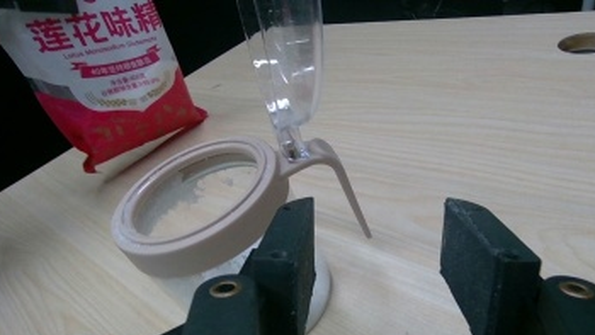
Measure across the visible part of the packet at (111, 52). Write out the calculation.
Actual size ≈ 12.9 cm
Edges: (35, 90), (163, 28)
Size in pixels = √((163 - 35)² + (90 - 28)²) = 142 px
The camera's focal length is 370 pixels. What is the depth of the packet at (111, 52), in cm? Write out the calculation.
Depth = focal length · actual size / size in pixels = 370 · 12.9 / 142 = 33.6 cm
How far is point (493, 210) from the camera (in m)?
0.235
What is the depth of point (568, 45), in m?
0.378
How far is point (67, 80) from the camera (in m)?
0.333
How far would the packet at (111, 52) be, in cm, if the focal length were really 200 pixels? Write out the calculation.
Depth = focal length · actual size / size in pixels = 200 · 12.9 / 142 = 18.2 cm
